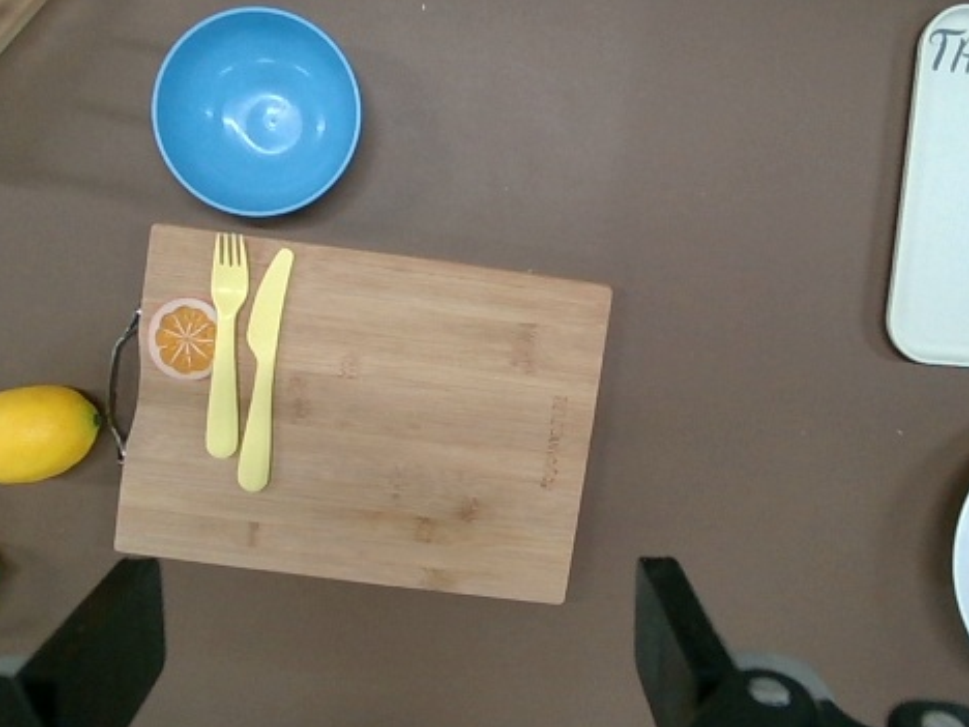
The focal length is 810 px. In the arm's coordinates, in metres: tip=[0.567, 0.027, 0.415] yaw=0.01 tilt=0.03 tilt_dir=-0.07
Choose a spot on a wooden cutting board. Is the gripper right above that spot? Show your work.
Wooden cutting board: at (437, 382)
Where the gripper would land: (420, 307)
Offset right in the image ≈ 0.011 m
Offset up in the image ≈ -0.054 m
Image right, in the arm's axes = (cos(yaw), sin(yaw)) = (cos(0.01), sin(0.01)) = (1.000, 0.010)
Image up, in the arm's axes = (-sin(yaw), cos(yaw)) = (-0.010, 1.000)
Move = offset right × image right + offset up × image up = 0.011 × (1.000, 0.010) + (-0.054) × (-0.010, 1.000) = (0.012, -0.054) m
New position = tip + move = (0.567, 0.027) + (0.012, -0.054) = (0.579, -0.027) m
Length of the move = √(0.012² + (-0.054)²) = 0.055 m
Lined up (within 0.02 m)? 0.055 ≥ 0.02, so no
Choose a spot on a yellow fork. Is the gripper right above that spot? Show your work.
Yellow fork: at (230, 253)
Where the gripper would land: (420, 307)
Offset right in the image ≈ -0.131 m
Offset up in the image ≈ 0.041 m
Image right, in the arm's axes = (cos(yaw), sin(yaw)) = (cos(0.01), sin(0.01)) = (1.000, 0.010)
Image up, in the arm's axes = (-sin(yaw), cos(yaw)) = (-0.010, 1.000)
Move = offset right × image right + offset up × image up = -0.131 × (1.000, 0.010) + 0.041 × (-0.010, 1.000) = (-0.131, 0.040) m
New position = tip + move = (0.567, 0.027) + (-0.131, 0.040) = (0.436, 0.067) m
Length of the move = √((-0.131)² + 0.040²) = 0.137 m
Lined up (within 0.02 m)? 0.137 ≥ 0.02, so no
